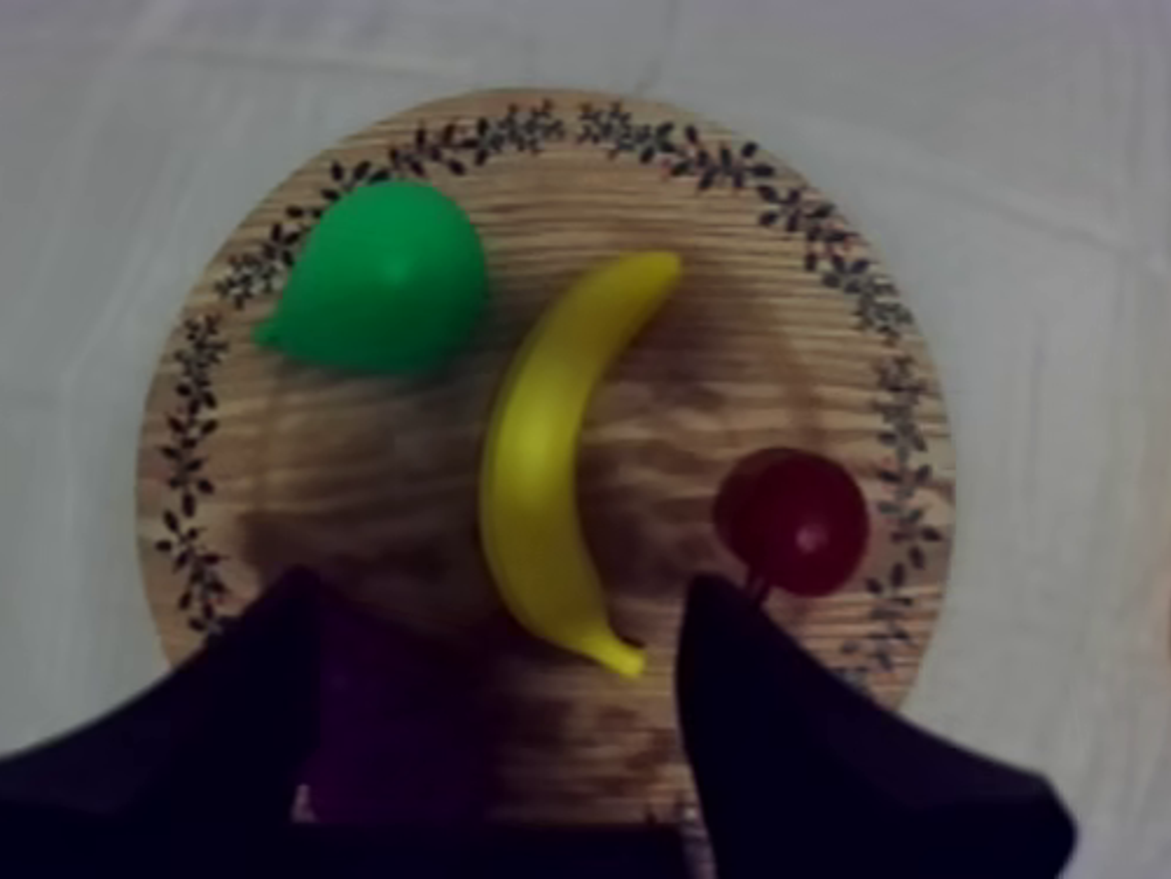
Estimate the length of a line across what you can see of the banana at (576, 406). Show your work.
Real size ≈ 12.7 cm
Endpoints: (556, 647), (588, 274)
Apparent size = √((588 - 556)² + (647 - 274)²) = 374 px
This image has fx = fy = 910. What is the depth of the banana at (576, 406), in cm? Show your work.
Depth = focal length × real size / apparent size = 910 × 12.7 / 374 = 30.9 cm
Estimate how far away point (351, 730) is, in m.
0.280
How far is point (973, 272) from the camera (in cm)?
32.7
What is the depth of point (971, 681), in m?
0.314
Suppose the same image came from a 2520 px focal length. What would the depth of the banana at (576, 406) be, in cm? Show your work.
Depth = focal length × real size / apparent size = 2520 × 12.7 / 374 = 85.6 cm
